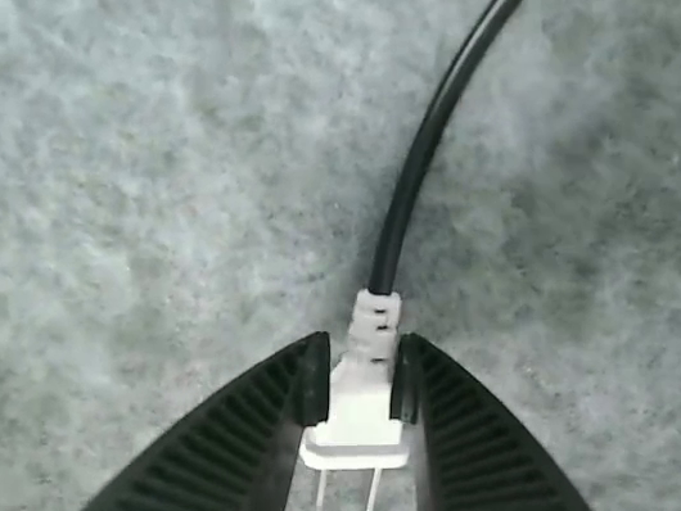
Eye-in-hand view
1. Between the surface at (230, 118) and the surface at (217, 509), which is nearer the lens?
The surface at (217, 509) is nearer the lens.
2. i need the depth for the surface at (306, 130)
I'd say 0.117 metres.
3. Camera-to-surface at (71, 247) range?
Approximately 0.129 metres.
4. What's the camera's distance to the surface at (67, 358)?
0.138 metres or so.
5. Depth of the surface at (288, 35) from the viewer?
0.111 metres or so.
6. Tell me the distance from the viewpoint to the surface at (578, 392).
The depth is 0.130 metres.
